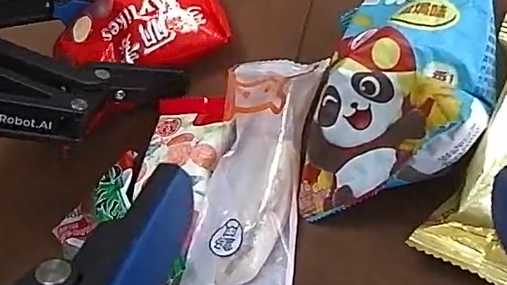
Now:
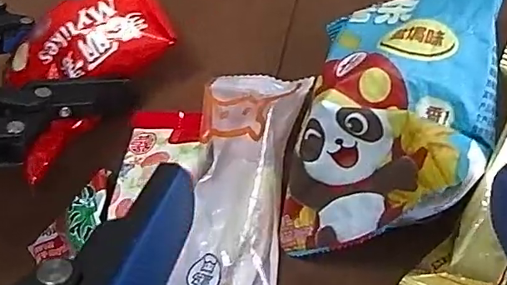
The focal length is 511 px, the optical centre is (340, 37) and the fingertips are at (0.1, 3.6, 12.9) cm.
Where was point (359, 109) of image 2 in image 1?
[372, 73]
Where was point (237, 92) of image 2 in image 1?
[259, 75]
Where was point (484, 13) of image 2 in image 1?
out of view
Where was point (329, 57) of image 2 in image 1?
[344, 36]
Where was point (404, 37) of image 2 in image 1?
[411, 12]
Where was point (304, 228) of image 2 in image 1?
[322, 191]
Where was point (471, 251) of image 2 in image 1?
[477, 198]
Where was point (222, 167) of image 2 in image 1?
[245, 142]
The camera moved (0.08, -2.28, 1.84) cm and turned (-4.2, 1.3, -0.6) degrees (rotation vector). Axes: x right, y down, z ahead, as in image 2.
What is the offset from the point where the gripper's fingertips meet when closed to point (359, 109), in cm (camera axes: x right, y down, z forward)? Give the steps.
In image 1: (372, 73)
Lens distortion: small
Corrected for the turn = (372, 73) rotated by (4.2, -1.3, 0.6) degrees = (360, 36)
Shift in y = 36 - 109 = -73 px
Pixels from centre = 36 - 37 = -1 px
Depth = (focal length · move down - pixels from centre · move ahead) / shift = (511 · (-2.28) - (-1) · 1.84) / (-73) = (-1165.08 - (-1.84)) / (-73) = -1163.24 / (-73) = 15.9 cm
Right of the camera = (x - centre x) · depth / focal length = (359 - 340) · 15.9 / 511 = 0.6 cm
Down from the camera = (y - centre y) · depth / focal length = (109 - 37) · 15.9 / 511 = 2.2 cm
Offset = (right, down, depth) - fingertips = (0.6, 2.2, 15.9) - (0.1, 3.6, 12.9) = (0.5, -1.4, 3.0) cm
Between the fingers? no
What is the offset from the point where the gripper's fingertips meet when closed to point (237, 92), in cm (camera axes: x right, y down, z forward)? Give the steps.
In image 1: (259, 75)
Lens distortion: small
Corrected for the turn = (259, 75) rotated by (4.2, -1.3, 0.6) degrees = (247, 37)
Shift in y = 37 - 92 = -55 px
Pixels from centre = 37 - 37 = 0 px
Depth = (focal length · move down - pixels from centre · move ahead) / shift = (511 · (-2.28) - 0 · 1.84) / (-55) = (-1165.08 - 0) / (-55) = -1165.08 / (-55) = 21.2 cm
Right of the camera ≈ -4.4 cm
Down from the camera ≈ 2.4 cm
Offset = (right, down, depth) - fingertips = (-4.4, 2.4, 21.2) - (0.1, 3.6, 12.9) = (-4.5, -1.2, 8.3) cm
Between the fingers? no
